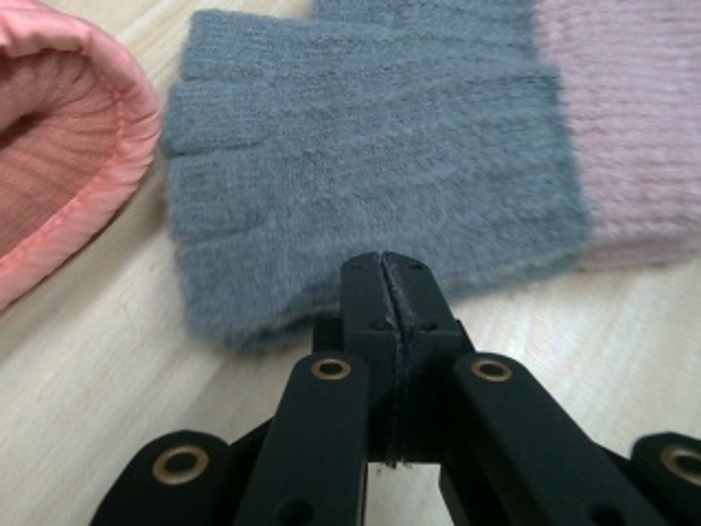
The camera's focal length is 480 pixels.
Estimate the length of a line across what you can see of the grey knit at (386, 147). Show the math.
Actual size ≈ 11.0 cm
Edges: (169, 192), (560, 112)
Size in the image = √((560 − 169)² + (192 − 112)²) = 399 px
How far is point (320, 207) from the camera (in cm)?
11.1
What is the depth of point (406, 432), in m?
0.08
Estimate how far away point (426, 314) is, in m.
0.08
